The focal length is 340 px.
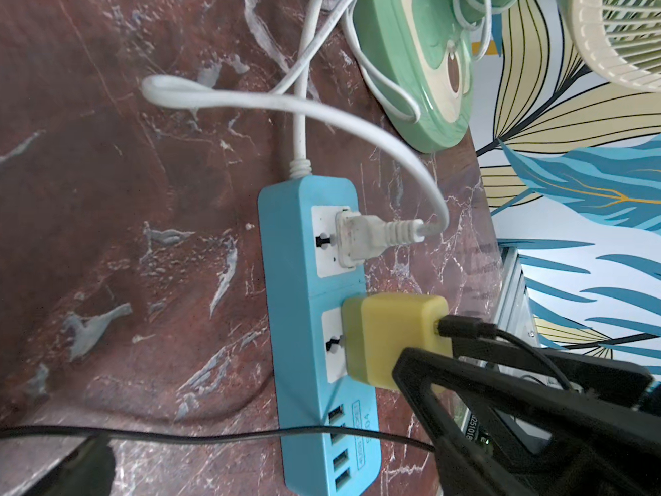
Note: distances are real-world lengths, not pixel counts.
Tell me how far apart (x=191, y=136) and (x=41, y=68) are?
0.194ft

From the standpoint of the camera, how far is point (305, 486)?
171mm

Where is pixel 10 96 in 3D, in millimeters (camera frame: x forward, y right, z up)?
(96, -106, 47)

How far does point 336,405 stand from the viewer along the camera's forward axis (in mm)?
172

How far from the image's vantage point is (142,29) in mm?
135

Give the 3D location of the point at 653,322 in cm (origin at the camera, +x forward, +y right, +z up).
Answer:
(56.4, 45.0, -10.1)

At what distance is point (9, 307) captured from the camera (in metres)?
0.092

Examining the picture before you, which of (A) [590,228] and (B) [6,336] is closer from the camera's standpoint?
(B) [6,336]

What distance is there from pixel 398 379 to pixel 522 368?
5.6 cm

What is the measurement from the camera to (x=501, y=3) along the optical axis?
1.049ft

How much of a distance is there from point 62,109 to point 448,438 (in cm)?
16.0

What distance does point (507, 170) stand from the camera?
545 mm

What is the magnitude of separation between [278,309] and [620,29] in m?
0.275

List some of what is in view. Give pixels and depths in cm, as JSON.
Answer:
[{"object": "strip", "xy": [309, 331], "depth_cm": 16.1}]

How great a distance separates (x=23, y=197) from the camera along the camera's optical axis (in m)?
0.098

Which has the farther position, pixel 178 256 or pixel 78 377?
pixel 178 256

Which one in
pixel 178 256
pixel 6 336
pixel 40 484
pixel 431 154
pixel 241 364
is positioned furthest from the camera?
pixel 431 154

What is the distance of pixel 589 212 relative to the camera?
1.724 feet
